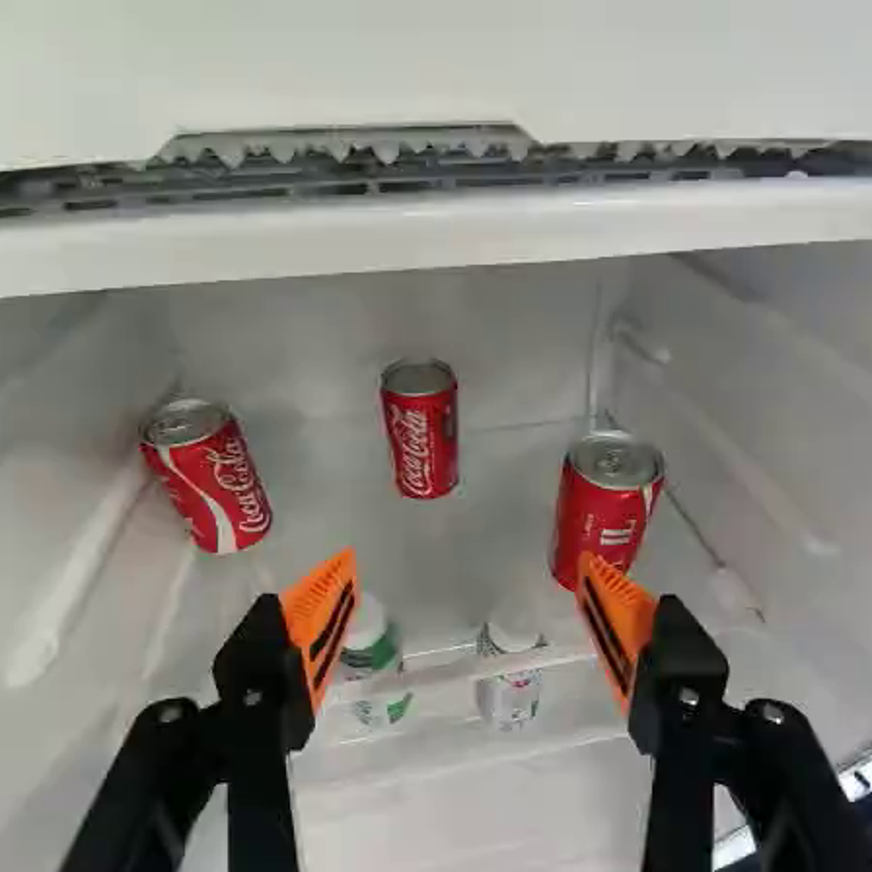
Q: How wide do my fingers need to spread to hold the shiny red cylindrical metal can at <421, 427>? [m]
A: 0.054 m.
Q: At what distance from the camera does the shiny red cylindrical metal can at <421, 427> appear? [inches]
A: 13.5 in.
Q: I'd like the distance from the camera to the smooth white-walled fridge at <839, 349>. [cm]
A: 22.6 cm.
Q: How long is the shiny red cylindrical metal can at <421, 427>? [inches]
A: 4.3 in.
